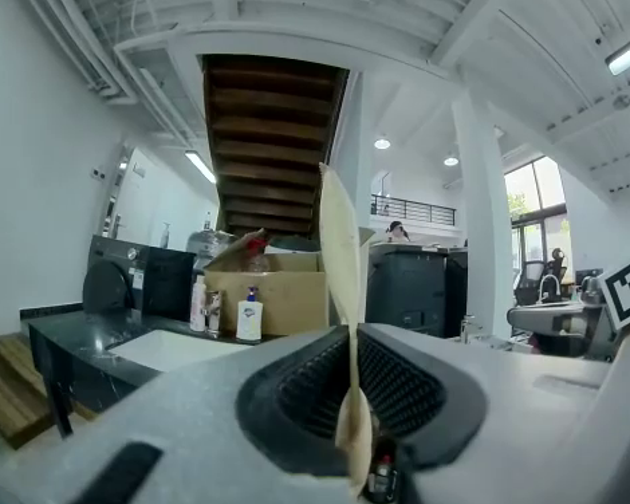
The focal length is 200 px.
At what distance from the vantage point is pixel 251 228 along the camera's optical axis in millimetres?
2826

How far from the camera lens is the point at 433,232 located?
228.21 inches

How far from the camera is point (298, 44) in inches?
39.95

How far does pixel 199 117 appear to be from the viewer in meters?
2.078

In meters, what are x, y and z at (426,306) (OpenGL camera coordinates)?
(0.726, -0.377, -1.201)

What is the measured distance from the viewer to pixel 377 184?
6484 millimetres

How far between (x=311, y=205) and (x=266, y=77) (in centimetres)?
155.1

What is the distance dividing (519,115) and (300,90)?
220.0 centimetres

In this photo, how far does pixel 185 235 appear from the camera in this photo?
342.3 cm

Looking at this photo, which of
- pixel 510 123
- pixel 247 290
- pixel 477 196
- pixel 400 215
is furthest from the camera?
pixel 400 215

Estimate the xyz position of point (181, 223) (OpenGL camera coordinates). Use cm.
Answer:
(-235.4, 45.4, -329.2)

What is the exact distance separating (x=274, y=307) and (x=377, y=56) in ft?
5.685

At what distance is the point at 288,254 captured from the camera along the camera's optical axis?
1368 mm

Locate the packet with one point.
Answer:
(342, 279)

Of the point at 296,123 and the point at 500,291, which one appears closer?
the point at 500,291

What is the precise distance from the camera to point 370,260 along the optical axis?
1.357 meters

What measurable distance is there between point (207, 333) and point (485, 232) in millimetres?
1596

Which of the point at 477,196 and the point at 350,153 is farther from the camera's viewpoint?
the point at 350,153
